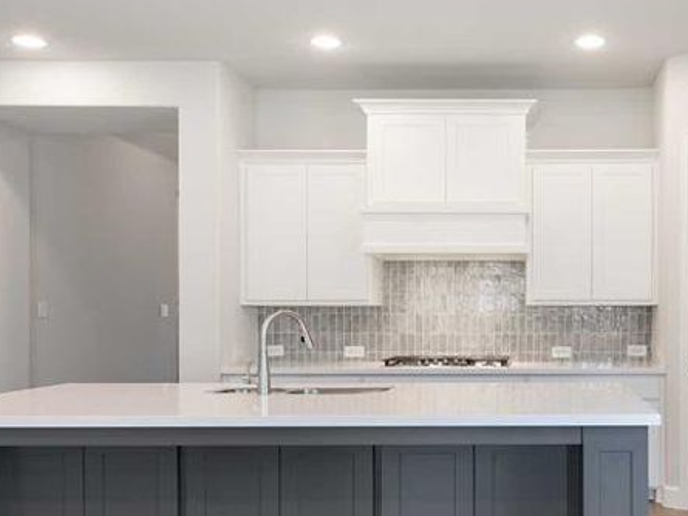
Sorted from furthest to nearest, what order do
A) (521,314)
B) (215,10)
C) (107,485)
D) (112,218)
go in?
(112,218) → (521,314) → (215,10) → (107,485)

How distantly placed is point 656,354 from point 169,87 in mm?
3514

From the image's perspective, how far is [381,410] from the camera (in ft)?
9.55

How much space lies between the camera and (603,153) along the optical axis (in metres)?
5.37

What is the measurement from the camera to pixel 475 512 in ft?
9.90

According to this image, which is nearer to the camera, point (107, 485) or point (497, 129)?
point (107, 485)

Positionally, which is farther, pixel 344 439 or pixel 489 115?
pixel 489 115

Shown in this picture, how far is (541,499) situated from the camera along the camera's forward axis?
9.74 ft

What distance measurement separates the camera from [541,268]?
215 inches

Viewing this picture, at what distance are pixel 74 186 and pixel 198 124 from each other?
5.76ft

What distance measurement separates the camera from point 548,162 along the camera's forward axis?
5476 mm

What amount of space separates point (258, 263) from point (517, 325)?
5.80ft

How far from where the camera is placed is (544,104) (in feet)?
19.2

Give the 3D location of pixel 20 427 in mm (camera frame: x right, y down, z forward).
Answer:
(-1013, 557, 3023)

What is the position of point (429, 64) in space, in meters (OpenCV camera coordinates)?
(0.55, -1.21, 5.48)

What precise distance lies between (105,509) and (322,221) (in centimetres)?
286

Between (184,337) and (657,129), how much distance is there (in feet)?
10.9

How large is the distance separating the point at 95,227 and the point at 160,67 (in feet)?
6.49

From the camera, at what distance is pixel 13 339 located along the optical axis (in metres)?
6.50

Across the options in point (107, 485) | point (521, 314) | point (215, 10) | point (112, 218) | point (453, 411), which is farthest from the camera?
point (112, 218)

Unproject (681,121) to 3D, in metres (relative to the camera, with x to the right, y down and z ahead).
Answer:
(2.03, -0.84, 4.97)

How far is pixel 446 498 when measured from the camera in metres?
3.05

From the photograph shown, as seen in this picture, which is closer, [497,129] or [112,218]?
[497,129]
